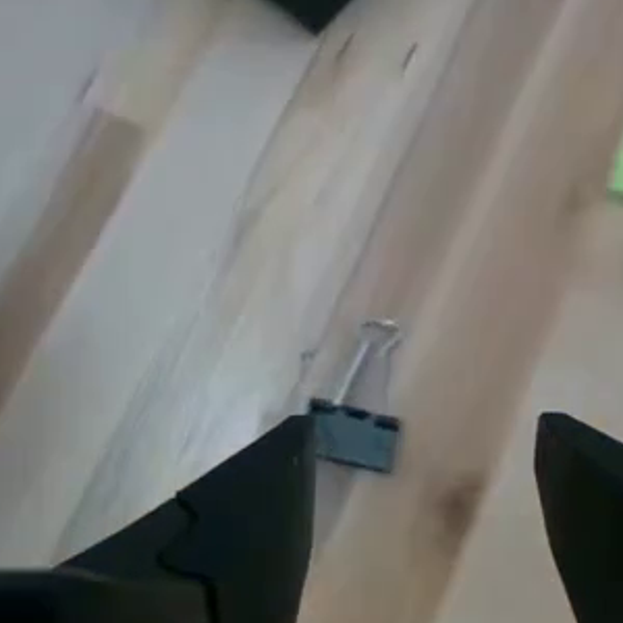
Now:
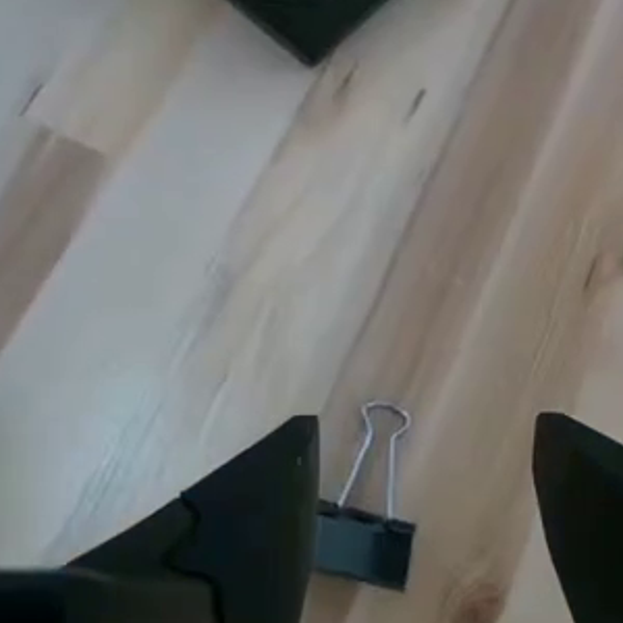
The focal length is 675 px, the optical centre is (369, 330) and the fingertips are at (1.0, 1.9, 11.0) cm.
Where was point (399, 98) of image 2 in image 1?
[394, 55]
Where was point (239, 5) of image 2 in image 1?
out of view
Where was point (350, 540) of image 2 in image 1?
[346, 433]
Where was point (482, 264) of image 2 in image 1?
[469, 196]
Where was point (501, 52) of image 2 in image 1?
[488, 4]
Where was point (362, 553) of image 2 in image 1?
[357, 443]
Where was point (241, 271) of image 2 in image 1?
[256, 218]
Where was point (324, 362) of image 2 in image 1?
[327, 287]
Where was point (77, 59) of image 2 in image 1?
[121, 50]
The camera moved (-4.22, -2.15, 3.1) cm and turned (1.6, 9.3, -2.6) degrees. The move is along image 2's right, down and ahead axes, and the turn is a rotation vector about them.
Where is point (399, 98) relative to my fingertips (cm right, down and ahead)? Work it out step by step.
In image 1: (394, 55)
Lens distortion: small
With the camera's turn undone = (394, 55) rotated by (-1.6, -9.3, 2.6) degrees = (296, 74)
Parallax in x = 296 - 399 = -103 px
Pixels from centre = 296 - 369 = -73 px
Depth = (focal length * move right - pixels from centre * move ahead) / parallax = (675 * (-4.22) - (-73) * 3.1) / (-103) = (-2848.5 - (-226.3)) / (-103) = -2622.2 / (-103) = 25.5 cm
Right of the camera = (x - centre x) * depth / focal length = (399 - 369) * 25.5 / 675 = 1.1 cm
Down from the camera = (y - centre y) * depth / focal length = (98 - 330) * 25.5 / 675 = -8.8 cm
Offset = (right, down, depth) - fingertips = (1.1, -8.8, 25.5) - (1.0, 1.9, 11.0) = (0.1, -10.7, 14.5) cm
Between the fingers? no
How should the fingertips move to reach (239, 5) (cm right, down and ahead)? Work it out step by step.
In image 1: out of view, so can't triangulate
Estimated depth ≈ 24.7 cm
Right of the camera = (x - centre x) * depth / focal length = (239 - 369) * 24.7 / 675 = -4.8 cm
Down from the camera = (y - centre y) * depth / focal length = (5 - 330) * 24.7 / 675 = -11.9 cm
Offset = (right, down, depth) - fingertips = (-4.8, -11.9, 24.7) - (1.0, 1.9, 11.0) = (-5.8, -13.8, 13.7) cm
Between the fingers? no
